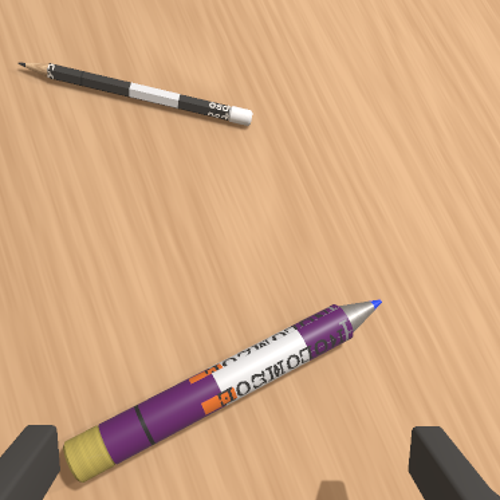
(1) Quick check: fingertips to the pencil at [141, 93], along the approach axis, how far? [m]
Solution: 0.106m
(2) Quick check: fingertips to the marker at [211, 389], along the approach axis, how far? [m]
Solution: 0.036m
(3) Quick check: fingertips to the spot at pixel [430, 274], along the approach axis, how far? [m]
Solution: 0.085m
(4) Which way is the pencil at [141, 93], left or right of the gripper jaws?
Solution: left
